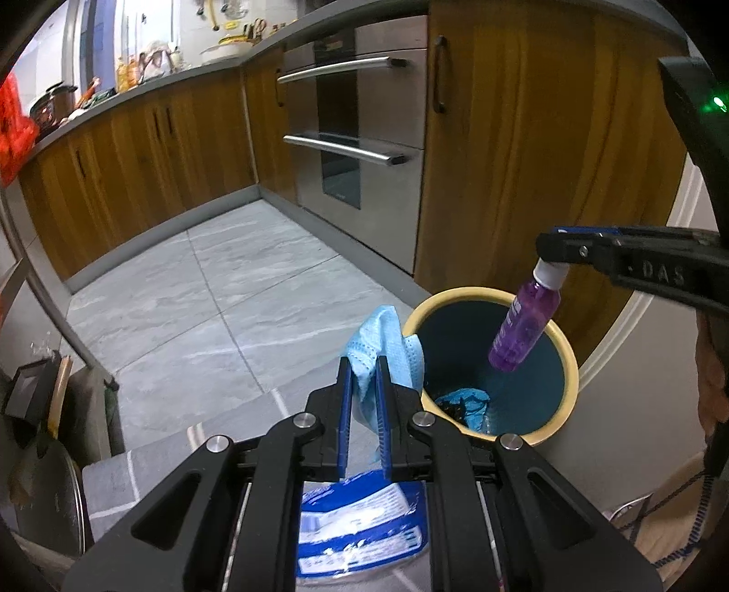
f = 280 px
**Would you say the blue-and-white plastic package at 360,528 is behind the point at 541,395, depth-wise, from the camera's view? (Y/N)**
N

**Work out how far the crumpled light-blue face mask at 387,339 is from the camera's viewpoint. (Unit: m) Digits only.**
0.125

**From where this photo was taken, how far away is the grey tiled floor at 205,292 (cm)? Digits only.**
84.2

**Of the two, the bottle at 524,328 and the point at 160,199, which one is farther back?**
point at 160,199

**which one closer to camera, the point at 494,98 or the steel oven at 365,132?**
point at 494,98

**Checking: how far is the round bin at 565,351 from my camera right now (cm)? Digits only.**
32.0

